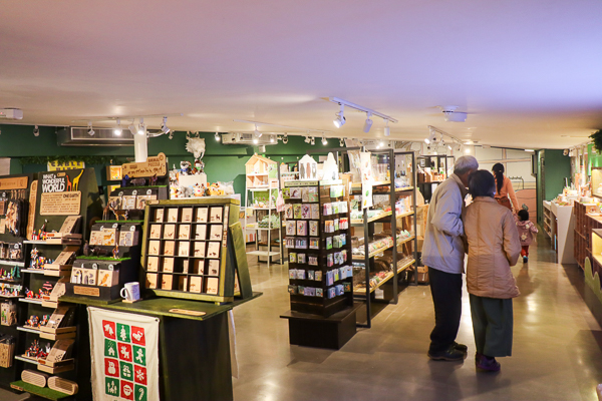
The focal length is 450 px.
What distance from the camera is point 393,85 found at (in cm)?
439

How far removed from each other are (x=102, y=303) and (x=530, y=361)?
384 cm

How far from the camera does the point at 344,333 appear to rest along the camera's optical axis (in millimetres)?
4895

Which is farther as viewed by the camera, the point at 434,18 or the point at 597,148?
the point at 597,148

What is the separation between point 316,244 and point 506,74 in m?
2.38

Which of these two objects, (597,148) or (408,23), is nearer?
(408,23)

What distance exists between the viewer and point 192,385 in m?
3.35

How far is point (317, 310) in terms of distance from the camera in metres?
4.87

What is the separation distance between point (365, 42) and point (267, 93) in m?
2.13

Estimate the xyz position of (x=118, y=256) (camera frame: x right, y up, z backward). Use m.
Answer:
(-1.46, -0.45, -3.62)

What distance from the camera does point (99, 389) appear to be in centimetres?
351

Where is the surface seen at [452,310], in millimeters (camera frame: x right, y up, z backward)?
(1429, -1040, -4270)

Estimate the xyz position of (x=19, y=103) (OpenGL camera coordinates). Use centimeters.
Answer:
(-324, 112, -520)

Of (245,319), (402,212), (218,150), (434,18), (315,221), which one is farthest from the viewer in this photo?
(218,150)

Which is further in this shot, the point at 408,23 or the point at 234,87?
the point at 234,87

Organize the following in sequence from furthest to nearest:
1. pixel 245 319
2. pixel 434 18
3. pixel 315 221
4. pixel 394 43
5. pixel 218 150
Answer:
pixel 218 150 > pixel 245 319 > pixel 315 221 > pixel 394 43 > pixel 434 18

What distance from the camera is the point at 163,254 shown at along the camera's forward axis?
3.57 m

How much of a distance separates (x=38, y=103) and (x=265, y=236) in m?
6.16

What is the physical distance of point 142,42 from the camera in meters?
2.88

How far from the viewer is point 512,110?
19.7ft

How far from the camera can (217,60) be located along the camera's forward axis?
133 inches

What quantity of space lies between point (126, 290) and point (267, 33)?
2175mm

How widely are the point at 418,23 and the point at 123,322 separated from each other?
285 cm
